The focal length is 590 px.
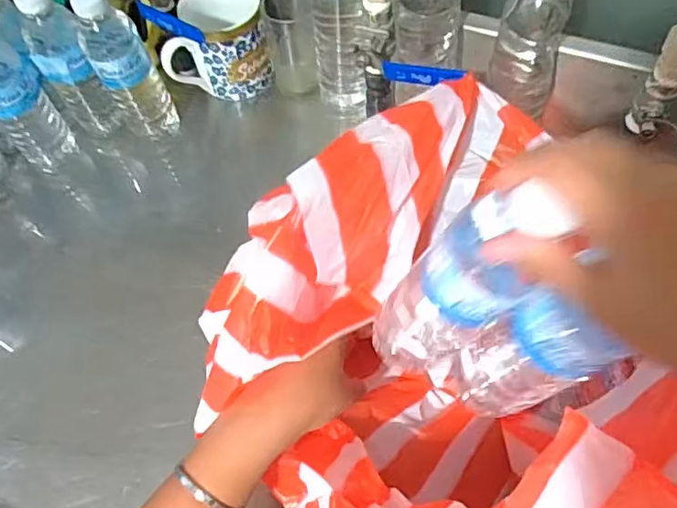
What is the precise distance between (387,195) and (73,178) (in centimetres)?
48.1

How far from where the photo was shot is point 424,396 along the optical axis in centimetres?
48.2

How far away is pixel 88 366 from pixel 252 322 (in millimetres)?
309

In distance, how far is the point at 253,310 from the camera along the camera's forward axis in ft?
1.14

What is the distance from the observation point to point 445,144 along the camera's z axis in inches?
15.68

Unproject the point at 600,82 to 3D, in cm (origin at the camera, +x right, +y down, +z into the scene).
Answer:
(25.9, -16.8, 58.7)

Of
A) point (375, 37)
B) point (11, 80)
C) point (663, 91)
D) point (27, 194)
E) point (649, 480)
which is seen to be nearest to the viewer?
point (649, 480)

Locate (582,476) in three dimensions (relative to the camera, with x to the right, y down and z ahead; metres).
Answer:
(0.109, 0.100, 0.258)

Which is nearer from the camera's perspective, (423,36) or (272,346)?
(272,346)

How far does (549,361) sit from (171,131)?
0.54 meters

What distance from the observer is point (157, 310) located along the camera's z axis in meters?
0.60

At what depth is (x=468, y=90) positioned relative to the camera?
0.41 meters

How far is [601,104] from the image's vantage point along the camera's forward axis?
59.2 cm

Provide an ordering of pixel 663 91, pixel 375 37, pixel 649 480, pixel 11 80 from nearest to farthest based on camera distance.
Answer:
pixel 649 480 < pixel 663 91 < pixel 375 37 < pixel 11 80

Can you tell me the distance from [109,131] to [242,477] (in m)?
0.51

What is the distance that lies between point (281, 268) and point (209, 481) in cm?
13.3

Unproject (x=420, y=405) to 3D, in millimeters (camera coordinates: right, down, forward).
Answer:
(67, 125, 476)

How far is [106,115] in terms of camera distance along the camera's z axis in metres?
0.70

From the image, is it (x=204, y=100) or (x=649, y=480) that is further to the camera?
(x=204, y=100)

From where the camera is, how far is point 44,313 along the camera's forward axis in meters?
0.61

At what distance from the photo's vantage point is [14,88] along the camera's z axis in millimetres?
605

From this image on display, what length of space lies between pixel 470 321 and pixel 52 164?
56.9 centimetres

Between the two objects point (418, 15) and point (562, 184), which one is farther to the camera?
point (418, 15)
